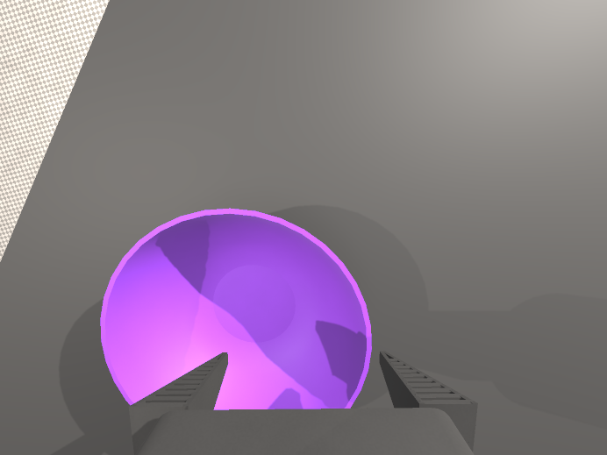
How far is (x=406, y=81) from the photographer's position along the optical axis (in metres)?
0.189

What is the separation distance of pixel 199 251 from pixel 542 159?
263 millimetres

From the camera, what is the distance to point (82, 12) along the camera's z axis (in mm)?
968

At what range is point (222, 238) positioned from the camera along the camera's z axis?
0.193 meters

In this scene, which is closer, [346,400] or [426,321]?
[346,400]

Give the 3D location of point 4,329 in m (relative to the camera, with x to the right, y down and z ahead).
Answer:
(-0.263, 0.090, 0.234)

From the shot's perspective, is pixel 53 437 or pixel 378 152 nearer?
pixel 378 152

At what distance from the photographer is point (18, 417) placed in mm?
248

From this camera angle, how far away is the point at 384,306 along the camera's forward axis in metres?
0.217

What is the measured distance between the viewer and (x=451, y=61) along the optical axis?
18.6 centimetres

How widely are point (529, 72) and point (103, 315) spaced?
1.072 feet

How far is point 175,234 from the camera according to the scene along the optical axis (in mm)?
168

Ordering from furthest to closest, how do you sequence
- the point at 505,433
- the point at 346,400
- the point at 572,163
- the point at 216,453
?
the point at 505,433 → the point at 572,163 → the point at 346,400 → the point at 216,453

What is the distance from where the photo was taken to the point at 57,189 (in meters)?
0.212

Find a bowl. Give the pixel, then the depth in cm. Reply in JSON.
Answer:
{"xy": [239, 311], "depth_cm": 21.8}

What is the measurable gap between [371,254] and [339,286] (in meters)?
0.047

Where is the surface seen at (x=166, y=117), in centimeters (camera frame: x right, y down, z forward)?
(-10.3, -8.3, 20.0)

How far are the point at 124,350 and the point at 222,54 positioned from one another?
0.710 feet
